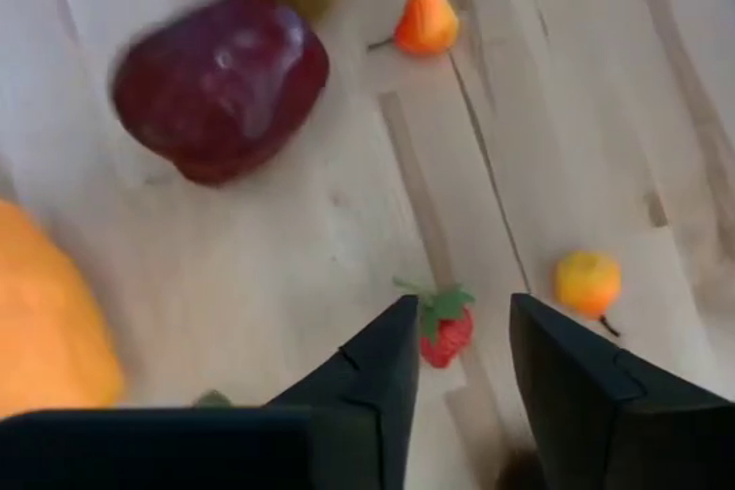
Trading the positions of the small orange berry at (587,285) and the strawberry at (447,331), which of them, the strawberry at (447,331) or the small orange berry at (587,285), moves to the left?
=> The small orange berry
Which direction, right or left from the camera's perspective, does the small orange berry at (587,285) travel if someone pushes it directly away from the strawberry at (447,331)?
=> Right
